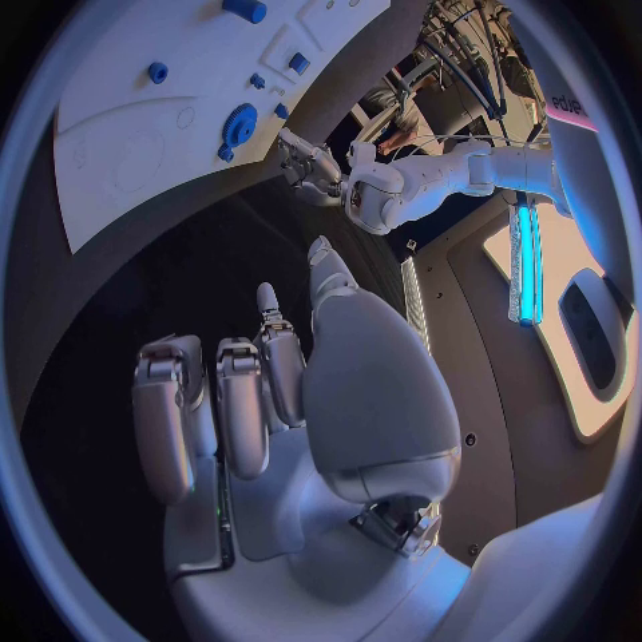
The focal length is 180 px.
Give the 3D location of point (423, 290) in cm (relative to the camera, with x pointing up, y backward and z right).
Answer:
(31.5, -215.2, 143.5)

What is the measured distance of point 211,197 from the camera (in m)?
0.308

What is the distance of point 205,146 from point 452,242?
3.018 metres

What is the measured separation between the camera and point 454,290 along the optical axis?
1.745 m

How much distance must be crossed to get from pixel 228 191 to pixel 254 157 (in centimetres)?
8.8

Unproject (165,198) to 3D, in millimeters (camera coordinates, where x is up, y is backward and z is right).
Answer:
(146, -190, -225)

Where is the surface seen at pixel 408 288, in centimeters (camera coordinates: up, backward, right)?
(37.5, -241.8, 135.3)

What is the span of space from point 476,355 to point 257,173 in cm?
187.4

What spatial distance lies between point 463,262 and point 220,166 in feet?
8.580

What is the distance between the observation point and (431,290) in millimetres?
2036

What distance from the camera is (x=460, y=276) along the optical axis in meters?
1.758

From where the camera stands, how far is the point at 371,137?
4.160 feet

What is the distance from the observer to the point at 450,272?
6.309 ft

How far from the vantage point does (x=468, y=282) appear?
162.6 cm

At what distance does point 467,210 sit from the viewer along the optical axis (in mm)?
2099

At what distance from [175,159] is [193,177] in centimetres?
5.8

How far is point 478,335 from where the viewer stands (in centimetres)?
128.8

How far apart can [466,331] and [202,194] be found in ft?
6.732
